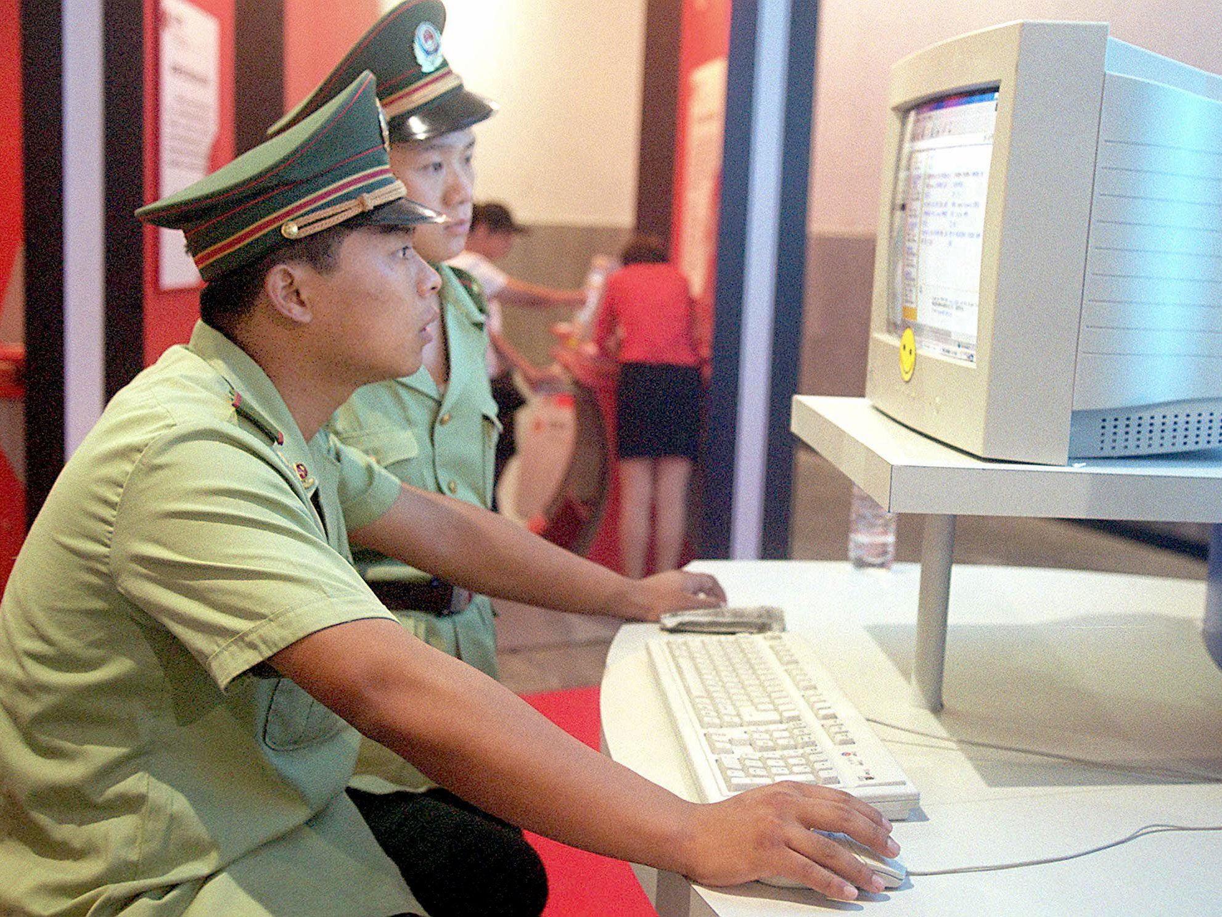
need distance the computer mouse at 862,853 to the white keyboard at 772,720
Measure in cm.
23 centimetres
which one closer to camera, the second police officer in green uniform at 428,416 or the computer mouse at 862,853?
the computer mouse
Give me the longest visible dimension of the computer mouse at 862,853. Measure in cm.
12 centimetres
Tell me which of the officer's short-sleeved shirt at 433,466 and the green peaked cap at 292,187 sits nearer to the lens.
the green peaked cap
